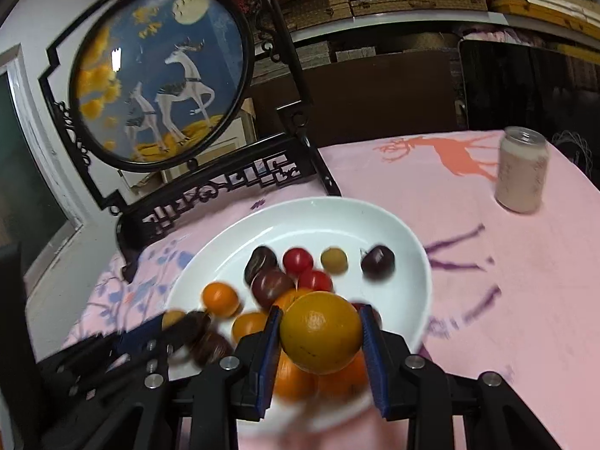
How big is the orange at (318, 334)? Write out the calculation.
Physical span: about 3.7 cm
Edge pixels: (291, 360), (351, 304)
Span in the image = sqrt((351 - 291)^2 + (360 - 304)^2) = 82 px
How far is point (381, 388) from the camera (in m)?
0.07
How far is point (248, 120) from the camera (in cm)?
100.3
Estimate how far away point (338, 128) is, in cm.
99.8
